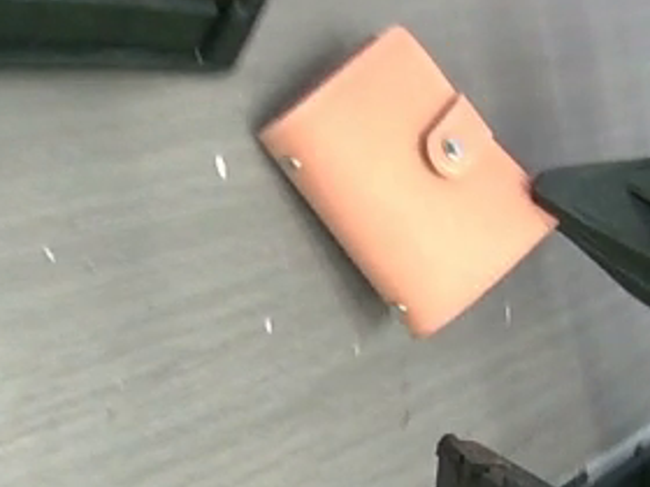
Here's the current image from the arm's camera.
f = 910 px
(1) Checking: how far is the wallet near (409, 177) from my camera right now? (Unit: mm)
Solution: 365
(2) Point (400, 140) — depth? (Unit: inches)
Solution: 14
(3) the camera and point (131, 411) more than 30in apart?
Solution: No
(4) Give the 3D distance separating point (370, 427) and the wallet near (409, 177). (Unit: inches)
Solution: 4
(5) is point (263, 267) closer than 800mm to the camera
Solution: Yes
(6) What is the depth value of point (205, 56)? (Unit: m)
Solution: 0.30
